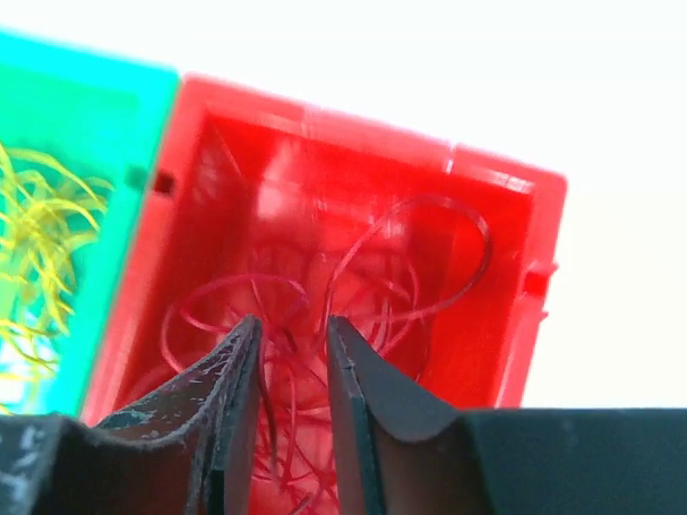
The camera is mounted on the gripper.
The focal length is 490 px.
Pixel (x=669, y=123) and the red bin at (x=508, y=185): which one is nearer to the camera?
Answer:
The red bin at (x=508, y=185).
Depth check: which is nearer the camera, pixel (x=312, y=425) or pixel (x=165, y=371)?
Answer:
Pixel (x=165, y=371).
Pixel (x=198, y=385) is how far from the camera?
Answer:
88 mm.
If you measured straight from pixel (x=198, y=385) to the red bin at (x=508, y=185) with a ruler, what would you get?
Answer:
104 mm.
Is distance camera to pixel (x=393, y=258) smaller than 500 mm?
Answer:
Yes.
